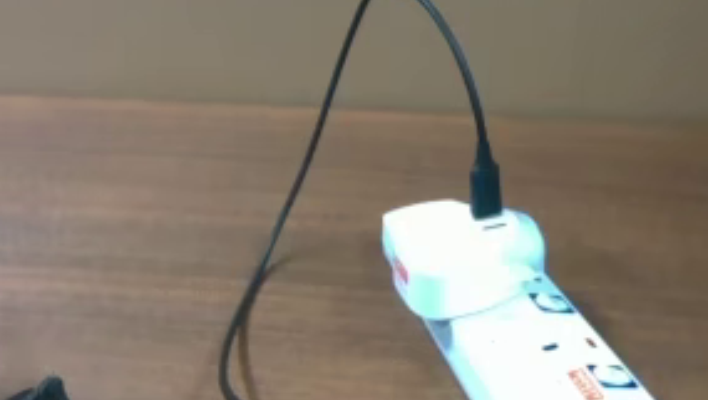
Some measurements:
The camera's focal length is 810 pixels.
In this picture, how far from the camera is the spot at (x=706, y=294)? Its depth is about 16.2 in.
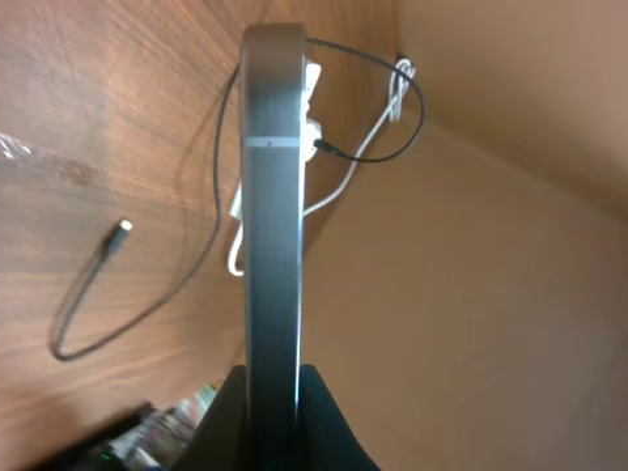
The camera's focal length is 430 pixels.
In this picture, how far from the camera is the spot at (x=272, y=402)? Its depth is about 2.9 in.
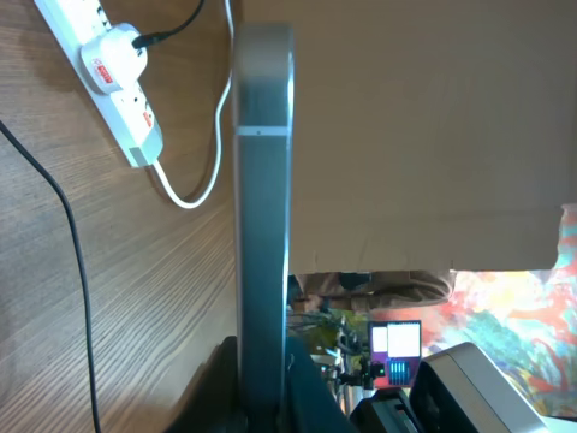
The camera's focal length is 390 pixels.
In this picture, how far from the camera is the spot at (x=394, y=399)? Its depth is about 8.0 in.
